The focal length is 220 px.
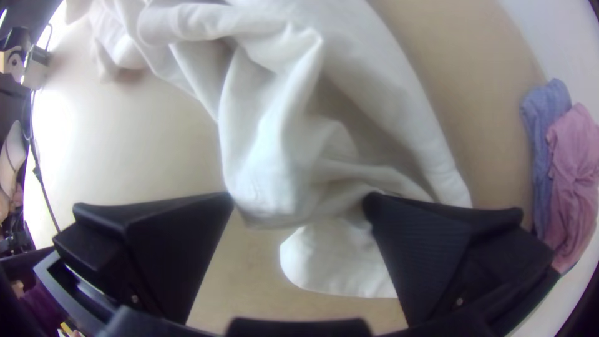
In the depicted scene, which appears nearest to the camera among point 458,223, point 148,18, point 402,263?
point 458,223

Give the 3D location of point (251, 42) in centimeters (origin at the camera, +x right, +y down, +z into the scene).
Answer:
(-2.7, -5.5, 10.6)

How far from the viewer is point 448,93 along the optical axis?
0.157m

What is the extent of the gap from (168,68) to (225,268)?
0.155 metres

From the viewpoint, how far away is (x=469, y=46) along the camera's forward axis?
0.533ft

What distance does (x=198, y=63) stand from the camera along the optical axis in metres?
0.114

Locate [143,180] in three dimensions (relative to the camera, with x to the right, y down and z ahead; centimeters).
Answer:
(-13.4, 3.2, 14.5)

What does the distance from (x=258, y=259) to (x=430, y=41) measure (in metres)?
0.243

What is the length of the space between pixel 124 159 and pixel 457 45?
0.345 meters

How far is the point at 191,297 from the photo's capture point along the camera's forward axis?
6.2 centimetres

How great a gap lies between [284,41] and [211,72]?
5.0 centimetres

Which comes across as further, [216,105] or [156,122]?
[156,122]

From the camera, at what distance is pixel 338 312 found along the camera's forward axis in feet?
0.458

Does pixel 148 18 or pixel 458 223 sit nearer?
pixel 458 223

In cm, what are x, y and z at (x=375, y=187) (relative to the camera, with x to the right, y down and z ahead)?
(4.3, 2.5, 11.5)

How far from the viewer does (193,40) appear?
0.107 meters

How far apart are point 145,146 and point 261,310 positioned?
6.72 inches

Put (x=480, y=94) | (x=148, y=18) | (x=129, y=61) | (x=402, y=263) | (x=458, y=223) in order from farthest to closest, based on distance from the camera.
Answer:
1. (x=480, y=94)
2. (x=129, y=61)
3. (x=148, y=18)
4. (x=402, y=263)
5. (x=458, y=223)

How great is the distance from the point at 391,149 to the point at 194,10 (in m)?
0.147

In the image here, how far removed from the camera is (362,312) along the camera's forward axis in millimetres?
140

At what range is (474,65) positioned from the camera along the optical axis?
0.161 m

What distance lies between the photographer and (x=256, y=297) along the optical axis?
0.459 feet

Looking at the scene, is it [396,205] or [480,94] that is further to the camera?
[480,94]
